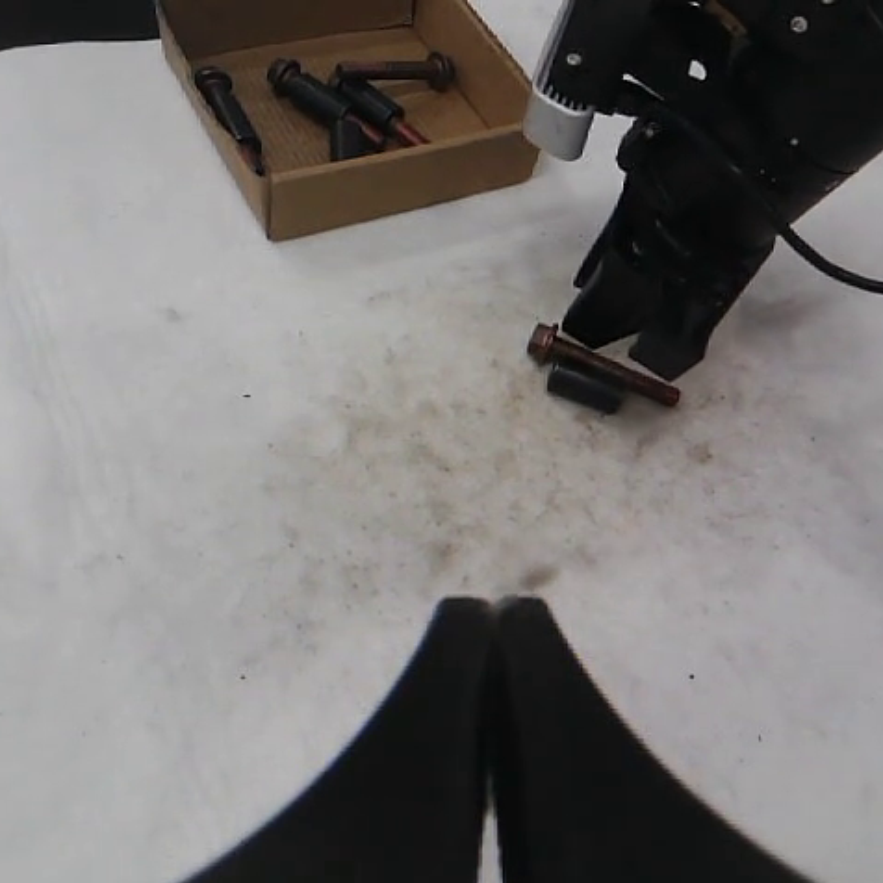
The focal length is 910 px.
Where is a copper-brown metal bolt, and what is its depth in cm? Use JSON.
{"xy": [544, 347], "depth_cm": 41.8}
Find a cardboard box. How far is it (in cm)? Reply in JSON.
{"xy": [479, 153], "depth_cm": 46.1}
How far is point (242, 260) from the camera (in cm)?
43.1
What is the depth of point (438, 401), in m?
0.40
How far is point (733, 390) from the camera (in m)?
0.44
